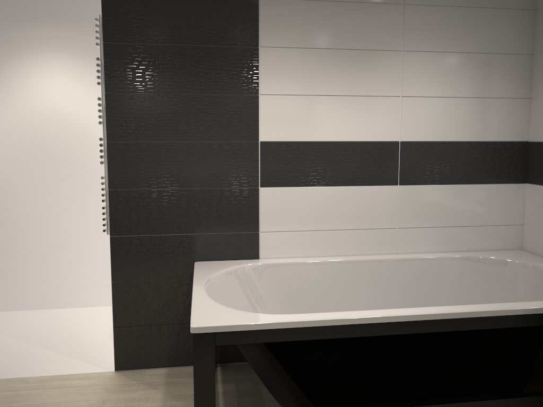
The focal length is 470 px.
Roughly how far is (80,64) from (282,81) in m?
1.89

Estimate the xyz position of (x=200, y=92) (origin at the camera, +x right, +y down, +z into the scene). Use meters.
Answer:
(-0.42, -0.56, 2.77)

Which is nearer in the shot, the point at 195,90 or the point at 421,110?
the point at 195,90

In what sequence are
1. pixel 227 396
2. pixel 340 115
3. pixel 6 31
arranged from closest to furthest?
1. pixel 227 396
2. pixel 340 115
3. pixel 6 31

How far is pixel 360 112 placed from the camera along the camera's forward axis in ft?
9.59

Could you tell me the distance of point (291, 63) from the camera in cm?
283

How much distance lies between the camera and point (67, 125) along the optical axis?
3.81 metres

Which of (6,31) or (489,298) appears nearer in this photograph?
(489,298)

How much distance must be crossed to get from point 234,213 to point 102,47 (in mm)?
1242

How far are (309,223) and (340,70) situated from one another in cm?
96

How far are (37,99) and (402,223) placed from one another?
2.96 m

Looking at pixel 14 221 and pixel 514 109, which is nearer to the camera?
pixel 514 109

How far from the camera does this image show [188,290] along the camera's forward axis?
114 inches

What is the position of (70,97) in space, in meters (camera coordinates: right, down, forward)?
(-1.62, -0.73, 3.79)

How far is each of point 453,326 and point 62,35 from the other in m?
3.48

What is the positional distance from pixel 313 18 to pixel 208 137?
95cm

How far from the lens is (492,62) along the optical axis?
3012 mm

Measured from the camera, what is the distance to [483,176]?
3.09m

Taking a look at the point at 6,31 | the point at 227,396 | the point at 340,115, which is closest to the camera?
the point at 227,396

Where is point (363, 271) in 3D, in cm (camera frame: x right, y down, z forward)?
(57, 52, 293)

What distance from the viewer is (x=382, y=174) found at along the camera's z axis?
2.98 m

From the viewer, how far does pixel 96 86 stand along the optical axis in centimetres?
381

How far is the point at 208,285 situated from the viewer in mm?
2464
